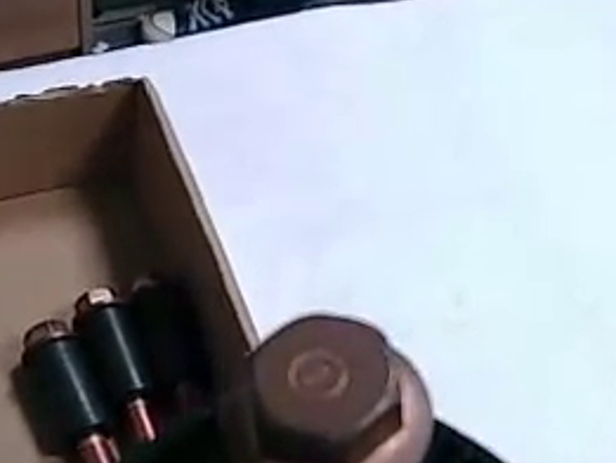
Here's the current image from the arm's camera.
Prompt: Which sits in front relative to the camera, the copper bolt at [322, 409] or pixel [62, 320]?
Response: the copper bolt at [322, 409]

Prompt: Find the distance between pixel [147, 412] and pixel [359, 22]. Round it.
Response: approximately 0.23 meters

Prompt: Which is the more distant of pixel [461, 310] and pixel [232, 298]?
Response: pixel [461, 310]

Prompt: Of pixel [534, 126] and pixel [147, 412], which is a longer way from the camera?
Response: pixel [534, 126]

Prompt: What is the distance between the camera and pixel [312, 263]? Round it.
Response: approximately 0.42 meters

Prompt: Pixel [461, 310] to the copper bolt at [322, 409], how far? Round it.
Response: approximately 0.31 meters

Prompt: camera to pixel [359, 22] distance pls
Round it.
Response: approximately 0.51 meters

